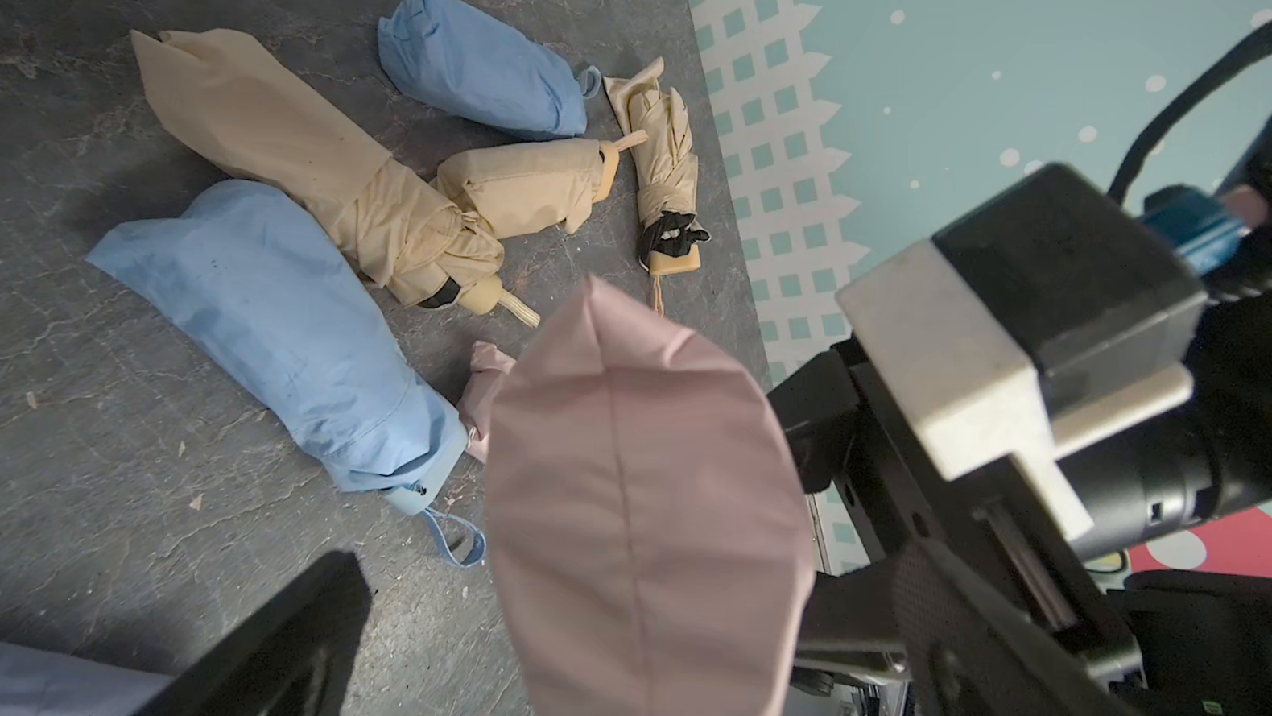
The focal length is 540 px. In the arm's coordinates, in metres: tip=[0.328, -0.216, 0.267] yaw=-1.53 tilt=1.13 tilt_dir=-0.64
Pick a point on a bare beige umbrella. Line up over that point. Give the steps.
Bare beige umbrella: at (234, 105)
Spot straight below the gripper: (179, 513)
Gap right in the image: about -0.028 m, after correcting for the viewing angle (in raw pixels, the point is right of the landing spot)
Gap up in the image: about 0.159 m
Image right, in the arm's axes = (cos(yaw), sin(yaw)) = (cos(-1.53), sin(-1.53)) = (0.041, -0.999)
Image up, in the arm's axes = (-sin(yaw), cos(yaw)) = (0.999, 0.041)
Move = gap right * image right + gap up * image up = -0.028 * (0.041, -0.999) + 0.159 * (0.999, 0.041) = (0.158, 0.034) m
Goal = tip + move = (0.328, -0.216) + (0.158, 0.034) = (0.486, -0.182) m
Length of the move = sqrt(0.158^2 + 0.034^2) = 0.162 m
Lined up already (within 0.02 m)? 0.162 >= 0.02, so no
